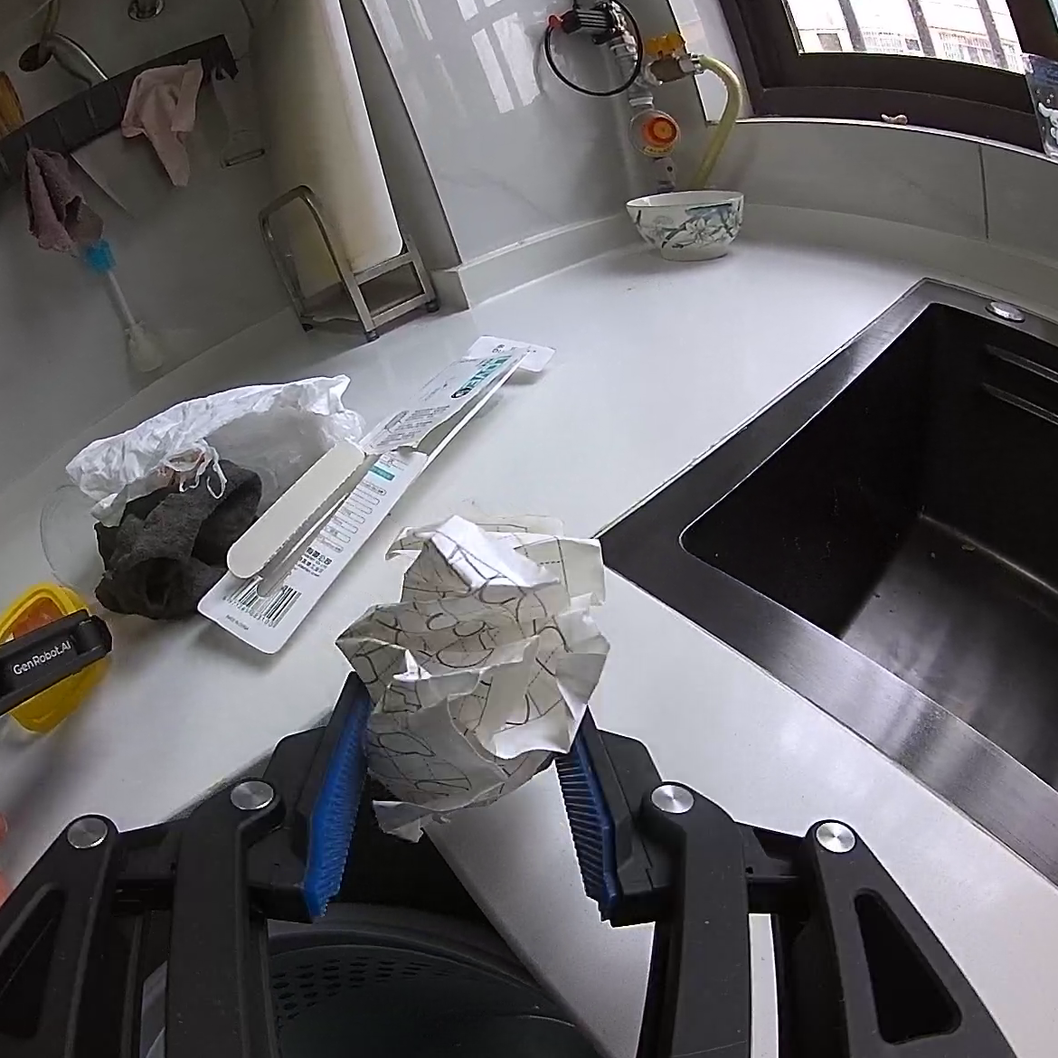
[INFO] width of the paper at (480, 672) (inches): 2
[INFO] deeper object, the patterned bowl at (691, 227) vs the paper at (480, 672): patterned bowl
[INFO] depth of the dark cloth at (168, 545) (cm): 20
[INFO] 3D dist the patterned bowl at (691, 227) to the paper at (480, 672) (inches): 19
